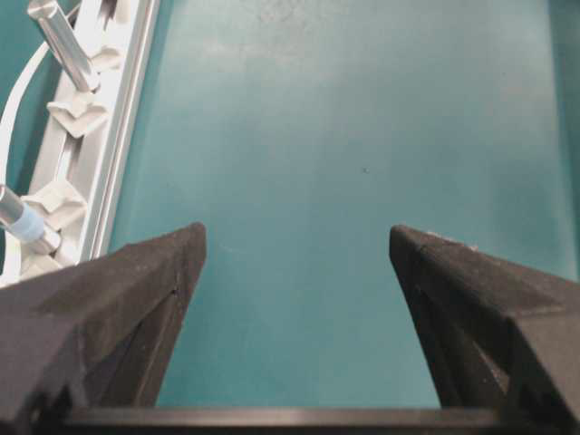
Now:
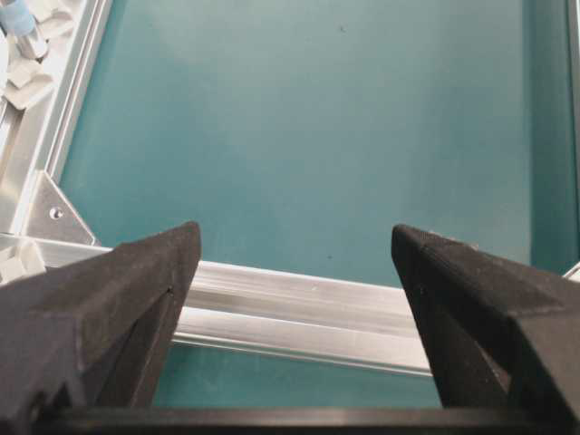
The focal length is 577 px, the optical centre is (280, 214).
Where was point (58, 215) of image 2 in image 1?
hidden
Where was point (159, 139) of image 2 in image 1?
hidden
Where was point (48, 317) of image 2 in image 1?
on the gripper
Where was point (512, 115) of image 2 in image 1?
[558, 252]
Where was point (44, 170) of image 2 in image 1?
hidden
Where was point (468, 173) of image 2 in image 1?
hidden
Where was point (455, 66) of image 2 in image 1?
[490, 200]
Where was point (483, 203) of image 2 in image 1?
hidden
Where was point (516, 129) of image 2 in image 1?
[563, 268]
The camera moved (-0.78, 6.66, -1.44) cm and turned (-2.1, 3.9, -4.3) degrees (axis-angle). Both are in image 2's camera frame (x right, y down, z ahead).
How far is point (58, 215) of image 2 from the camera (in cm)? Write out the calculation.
Same point in image 1: hidden, so can't triangulate
Depth by eye: about 23.6 cm
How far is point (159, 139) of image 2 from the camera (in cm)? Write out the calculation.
Same point in image 1: hidden, so can't triangulate
Depth by eye: about 27.4 cm
